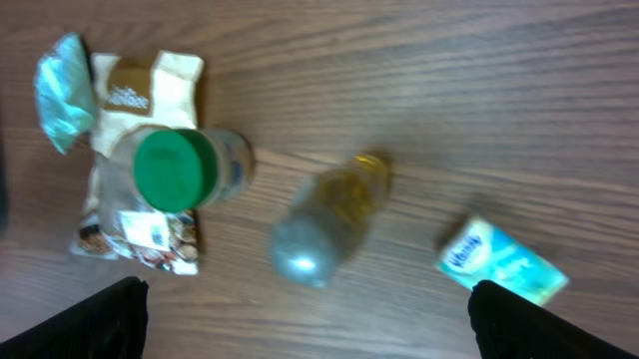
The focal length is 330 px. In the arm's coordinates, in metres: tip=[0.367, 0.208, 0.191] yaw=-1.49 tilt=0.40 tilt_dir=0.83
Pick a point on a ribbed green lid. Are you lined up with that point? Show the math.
Ribbed green lid: pixel (176, 158)
Spot straight below the gripper: (349, 241)
Error right in the image ≈ -0.145 m
Error up in the image ≈ 0.028 m
Image right, in the arm's axes = (cos(yaw), sin(yaw)) = (cos(-1.49), sin(-1.49)) = (0.081, -0.997)
Image up, in the arm's axes = (-sin(yaw), cos(yaw)) = (0.997, 0.081)
Move = error right × image right + error up × image up = -0.145 × (0.081, -0.997) + 0.028 × (0.997, 0.081) = (0.016, 0.147) m
Target = tip + move = (0.367, 0.208) + (0.016, 0.147) = (0.383, 0.355) m
Distance to move = √(0.016² + 0.147²) = 0.148 m
Lined up (within 0.02 m)? 0.148 ≥ 0.02, so no
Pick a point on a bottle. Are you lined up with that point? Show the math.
Bottle: pixel (318, 234)
Spot straight below the gripper: (349, 241)
Error right in the image ≈ -0.010 m
Error up in the image ≈ 0.007 m
Image right, in the arm's axes = (cos(yaw), sin(yaw)) = (cos(-1.49), sin(-1.49)) = (0.081, -0.997)
Image up, in the arm's axes = (-sin(yaw), cos(yaw)) = (0.997, 0.081)
Move = error right × image right + error up × image up = -0.010 × (0.081, -0.997) + 0.007 × (0.997, 0.081) = (0.006, 0.011) m
Target = tip + move = (0.367, 0.208) + (0.006, 0.011) = (0.373, 0.219) m
Distance to move = √(0.006² + 0.011²) = 0.013 m
Lined up (within 0.02 m)? 0.013 < 0.02, so yes
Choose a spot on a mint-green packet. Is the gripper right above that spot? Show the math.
Mint-green packet: pixel (482, 255)
Spot straight below the gripper: (349, 241)
Error right in the image ≈ 0.079 m
Error up in the image ≈ -0.043 m
Image right, in the arm's axes = (cos(yaw), sin(yaw)) = (cos(-1.49), sin(-1.49)) = (0.081, -0.997)
Image up, in the arm's axes = (-sin(yaw), cos(yaw)) = (0.997, 0.081)
Move = error right × image right + error up × image up = 0.079 × (0.081, -0.997) + (-0.043) × (0.997, 0.081) = (-0.036, -0.082) m
Target = tip + move = (0.367, 0.208) + (-0.036, -0.082) = (0.331, 0.126) m
Distance to move = √((-0.036)² + (-0.082)²) = 0.090 m
Lined up (within 0.02 m)? 0.090 ≥ 0.02, so no
